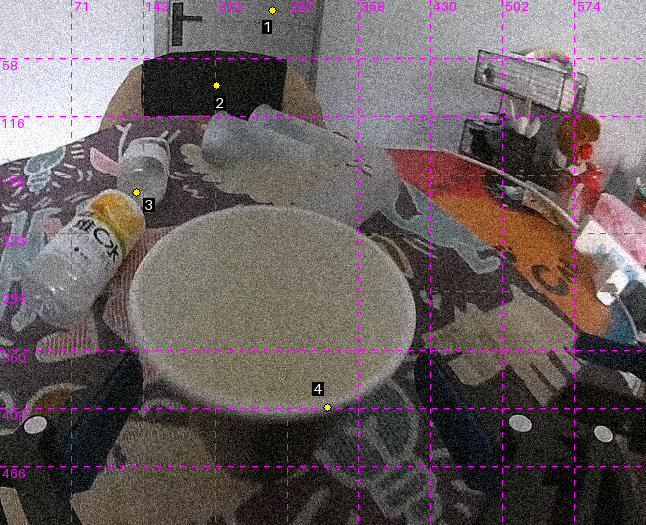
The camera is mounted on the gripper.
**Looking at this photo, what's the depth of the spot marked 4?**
Approx. 2.9 inches.

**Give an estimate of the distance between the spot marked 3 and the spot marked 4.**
Approx. 14.5 inches.

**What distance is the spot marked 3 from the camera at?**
Approx. 13.8 inches.

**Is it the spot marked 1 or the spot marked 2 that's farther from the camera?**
The spot marked 1.

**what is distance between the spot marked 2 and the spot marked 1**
Approx. 49.5 inches.

